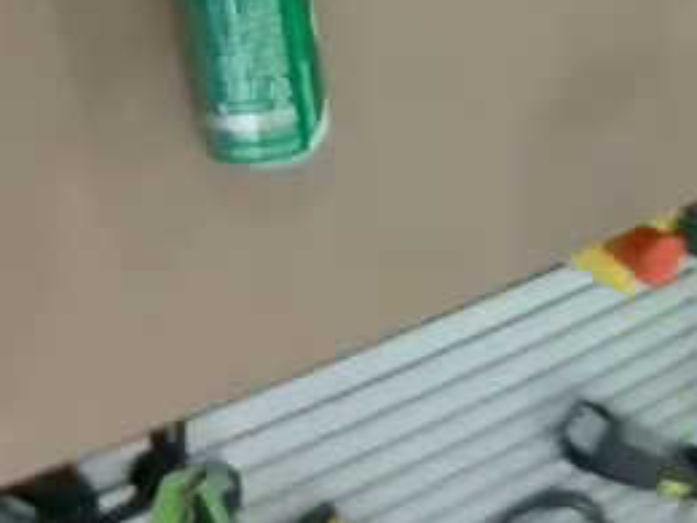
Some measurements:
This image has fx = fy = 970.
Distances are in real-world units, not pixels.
The point at x=49, y=454 from the point at x=494, y=403, distance? Answer in a sentence.
=> The 3D distance between the point at x=49, y=454 and the point at x=494, y=403 comes to 388 millimeters.
Determine whether the point at x=449, y=199 is located at a distance greater than 240 millimeters from the camera.
=> Yep
I'd like to know the distance between the point at x=197, y=151 and the point at x=127, y=269. Answer in a sentence.
=> Taking depth into account, the point at x=197, y=151 and the point at x=127, y=269 are 61 millimeters apart.
distance the point at x=194, y=223 and the point at x=449, y=199
Answer in a sentence.
=> Between the point at x=194, y=223 and the point at x=449, y=199, the distance is 128 millimeters.
